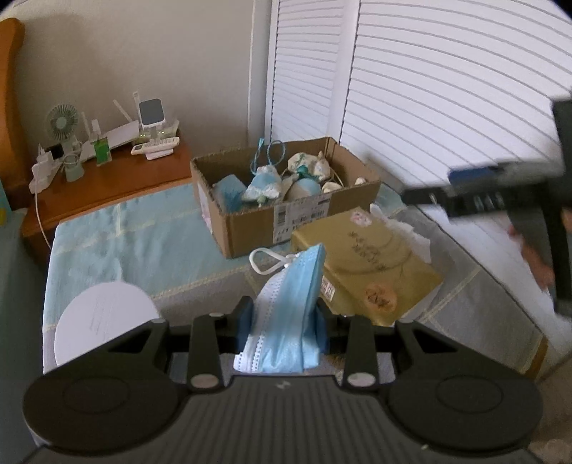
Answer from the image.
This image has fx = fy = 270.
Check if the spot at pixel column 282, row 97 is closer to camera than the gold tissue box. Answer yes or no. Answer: no
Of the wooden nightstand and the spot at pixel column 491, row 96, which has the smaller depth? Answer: the spot at pixel column 491, row 96
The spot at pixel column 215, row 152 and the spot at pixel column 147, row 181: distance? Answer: 19.3 inches
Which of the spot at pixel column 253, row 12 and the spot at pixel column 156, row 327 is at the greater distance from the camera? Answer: the spot at pixel column 253, row 12
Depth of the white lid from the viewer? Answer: 6.2 inches
